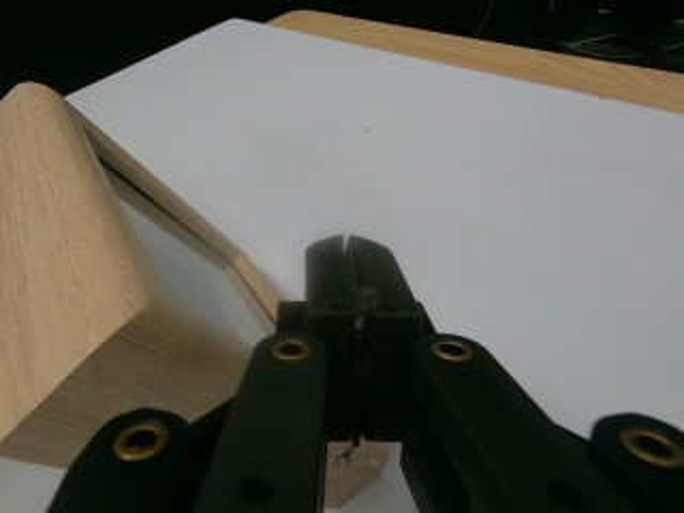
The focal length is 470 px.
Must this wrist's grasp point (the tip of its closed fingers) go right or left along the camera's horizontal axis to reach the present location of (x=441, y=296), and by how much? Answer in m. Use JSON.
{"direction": "right", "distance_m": 0.046}

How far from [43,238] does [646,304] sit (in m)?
0.217

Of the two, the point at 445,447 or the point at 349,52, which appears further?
the point at 349,52

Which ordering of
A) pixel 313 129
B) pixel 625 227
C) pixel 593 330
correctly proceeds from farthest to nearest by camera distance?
pixel 313 129
pixel 625 227
pixel 593 330

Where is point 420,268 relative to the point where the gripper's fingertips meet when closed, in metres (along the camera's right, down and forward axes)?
(0.039, -0.001, 0.114)

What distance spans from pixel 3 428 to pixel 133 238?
0.033 meters

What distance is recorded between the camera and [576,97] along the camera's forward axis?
32.3 centimetres

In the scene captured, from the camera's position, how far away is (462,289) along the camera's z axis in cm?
21.6

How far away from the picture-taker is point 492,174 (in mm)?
273

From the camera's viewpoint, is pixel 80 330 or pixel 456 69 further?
pixel 456 69

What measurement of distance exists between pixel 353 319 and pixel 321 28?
514 mm

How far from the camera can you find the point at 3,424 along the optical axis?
0.062 metres

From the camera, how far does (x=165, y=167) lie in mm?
315

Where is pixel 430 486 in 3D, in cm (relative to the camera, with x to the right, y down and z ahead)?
(1.3, 3.5, 7.1)

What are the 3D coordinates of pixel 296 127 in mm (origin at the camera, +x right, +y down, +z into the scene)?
(-34, -94, 335)

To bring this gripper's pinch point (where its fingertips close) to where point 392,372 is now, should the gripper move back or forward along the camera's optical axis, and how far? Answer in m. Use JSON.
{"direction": "back", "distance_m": 0.033}

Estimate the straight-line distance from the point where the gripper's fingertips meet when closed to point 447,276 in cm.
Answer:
12.0

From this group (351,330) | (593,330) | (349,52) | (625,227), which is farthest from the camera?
(349,52)

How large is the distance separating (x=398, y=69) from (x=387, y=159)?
129 mm

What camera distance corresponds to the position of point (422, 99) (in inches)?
13.49

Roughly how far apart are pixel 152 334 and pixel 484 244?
0.629ft

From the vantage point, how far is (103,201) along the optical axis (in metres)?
0.085

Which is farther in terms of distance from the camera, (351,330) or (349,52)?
(349,52)

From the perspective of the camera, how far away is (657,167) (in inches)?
10.34

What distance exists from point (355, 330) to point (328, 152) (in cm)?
24.2

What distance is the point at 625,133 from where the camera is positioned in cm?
28.7

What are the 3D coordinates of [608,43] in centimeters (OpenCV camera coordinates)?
(89.1, -71.8, 164.5)
